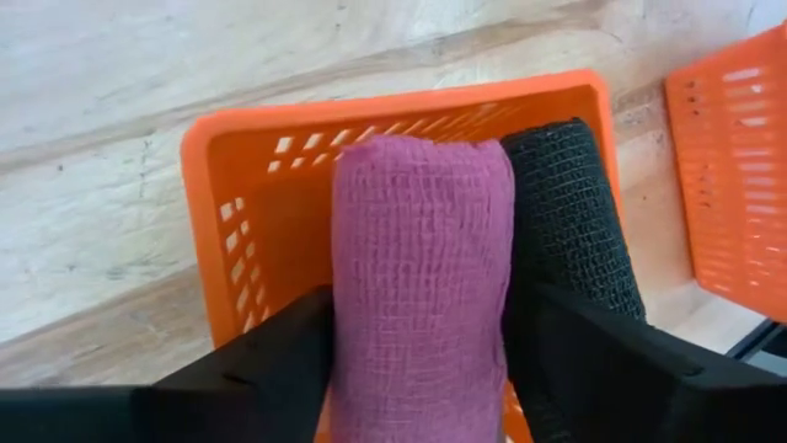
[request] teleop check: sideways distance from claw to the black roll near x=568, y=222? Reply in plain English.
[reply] The TCP must translate sideways to align with the black roll near x=568, y=222, by 3.5 cm right.
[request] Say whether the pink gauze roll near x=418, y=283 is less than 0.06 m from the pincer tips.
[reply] yes
